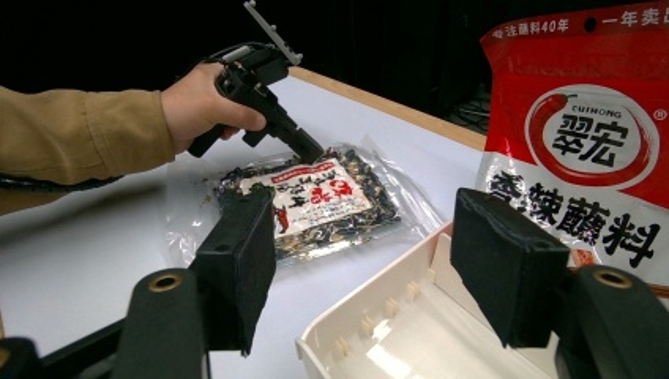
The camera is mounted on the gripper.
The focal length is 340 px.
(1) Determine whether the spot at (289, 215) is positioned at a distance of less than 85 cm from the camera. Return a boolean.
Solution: true
